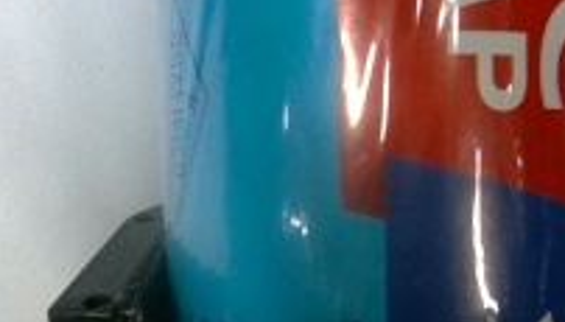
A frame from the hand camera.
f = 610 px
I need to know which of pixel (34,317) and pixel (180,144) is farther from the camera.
Pixel (34,317).
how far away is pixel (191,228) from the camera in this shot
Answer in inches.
Around 2.8 in.
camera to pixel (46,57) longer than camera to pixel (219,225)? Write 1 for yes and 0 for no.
1
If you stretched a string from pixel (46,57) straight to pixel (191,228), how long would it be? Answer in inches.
Just about 2.3 in.
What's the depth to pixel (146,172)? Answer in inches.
Close to 4.4 in.
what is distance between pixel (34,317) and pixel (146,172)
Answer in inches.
1.3 in or so.
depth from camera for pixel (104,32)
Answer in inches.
Maybe 4.4 in.
